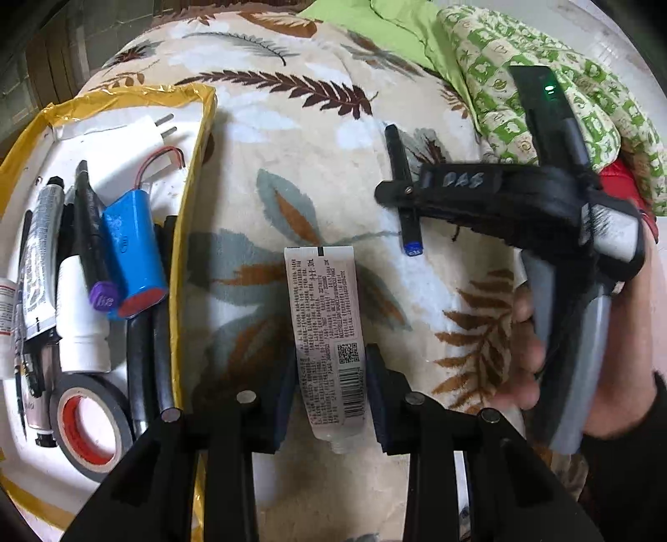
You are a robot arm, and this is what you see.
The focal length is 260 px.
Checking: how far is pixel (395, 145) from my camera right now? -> 20.4 centimetres.
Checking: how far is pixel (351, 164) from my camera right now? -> 19.5 centimetres.
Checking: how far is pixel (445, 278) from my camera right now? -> 18.5 centimetres.
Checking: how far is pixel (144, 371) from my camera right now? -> 9.2 centimetres.
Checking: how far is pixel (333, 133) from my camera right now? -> 20.3 centimetres.
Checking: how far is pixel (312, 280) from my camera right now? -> 12.0 centimetres.
